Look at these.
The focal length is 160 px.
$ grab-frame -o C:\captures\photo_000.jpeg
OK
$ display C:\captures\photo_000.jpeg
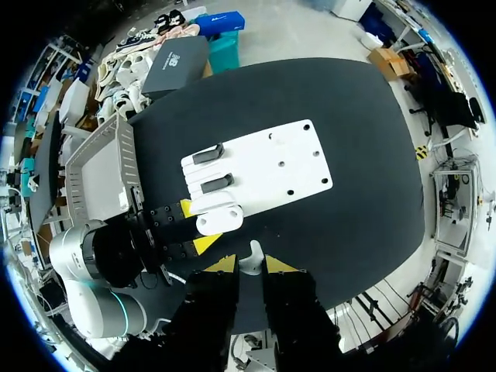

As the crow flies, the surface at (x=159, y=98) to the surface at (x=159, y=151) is 368 mm.
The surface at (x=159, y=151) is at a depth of 337 mm.
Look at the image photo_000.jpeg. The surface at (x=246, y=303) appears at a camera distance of 355 mm.
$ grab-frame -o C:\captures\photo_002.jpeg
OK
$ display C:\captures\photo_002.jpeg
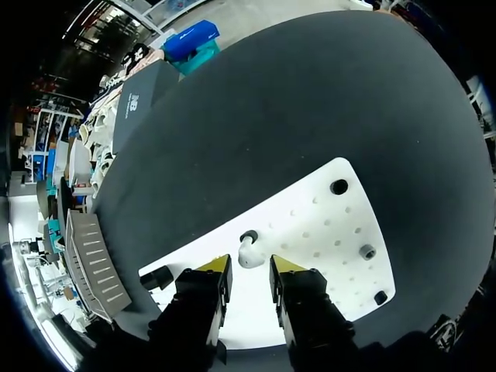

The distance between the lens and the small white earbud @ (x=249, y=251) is 94 mm.
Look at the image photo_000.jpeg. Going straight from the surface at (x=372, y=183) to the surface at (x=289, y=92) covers 305 mm.
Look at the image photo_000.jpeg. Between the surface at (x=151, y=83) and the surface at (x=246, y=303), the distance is 811 mm.
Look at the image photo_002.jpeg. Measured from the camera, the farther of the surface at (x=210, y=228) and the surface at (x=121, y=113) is the surface at (x=121, y=113).
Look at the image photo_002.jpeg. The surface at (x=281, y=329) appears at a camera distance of 128 mm.
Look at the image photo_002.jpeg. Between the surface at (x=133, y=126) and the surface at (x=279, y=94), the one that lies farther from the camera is the surface at (x=133, y=126).
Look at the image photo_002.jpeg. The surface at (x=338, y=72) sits 112 mm from the camera.
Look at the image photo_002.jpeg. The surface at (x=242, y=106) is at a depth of 141 mm.
